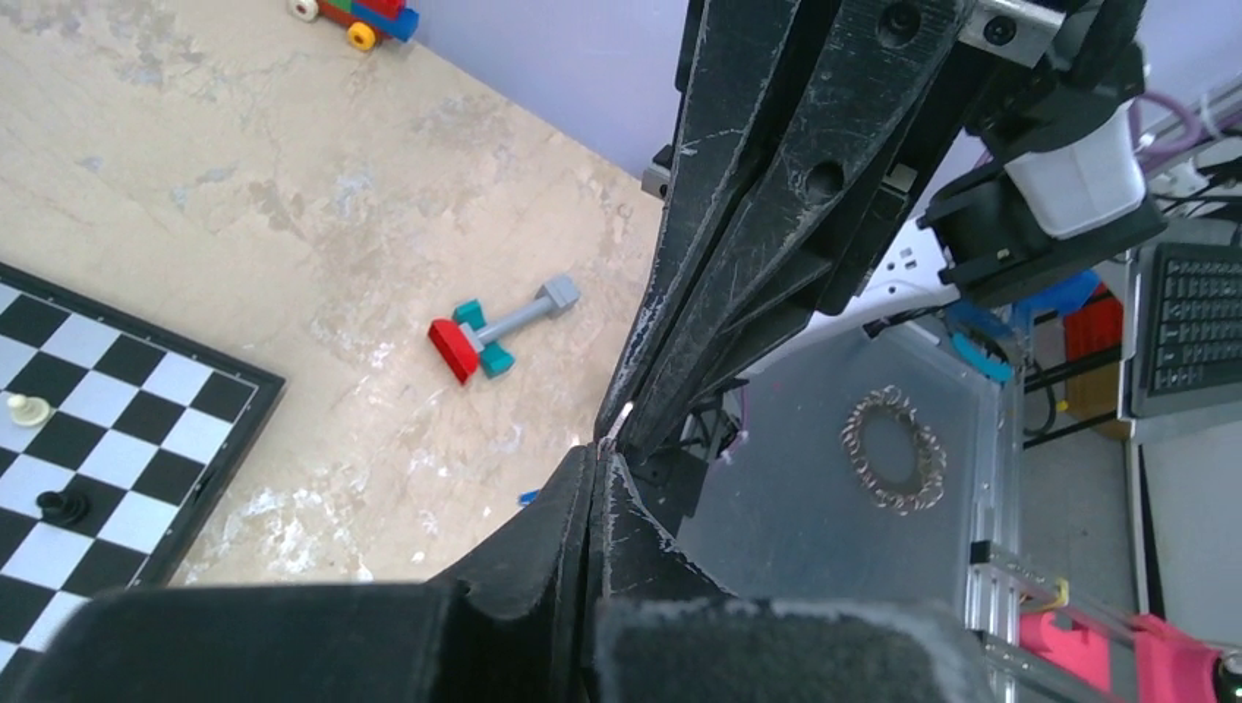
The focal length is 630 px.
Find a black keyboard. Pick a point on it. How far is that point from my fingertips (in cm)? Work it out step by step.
Where the fingertips would meet: pixel (596, 460), depth ≈ 14.8 cm
Black keyboard: pixel (1192, 350), depth ≈ 54.2 cm
Ahead = object depth − fingertip depth = 54.2 − 14.8 = 39.4 cm
Right of the fingertips ≈ 49.7 cm
Down from the fingertips ≈ -3.0 cm
Distance = √(ahead² + right² + down²) = √(39.4² + 49.7² + (-3.0)²) = 63.5 cm
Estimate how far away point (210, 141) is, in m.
0.603
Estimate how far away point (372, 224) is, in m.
0.641
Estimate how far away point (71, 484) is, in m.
0.448
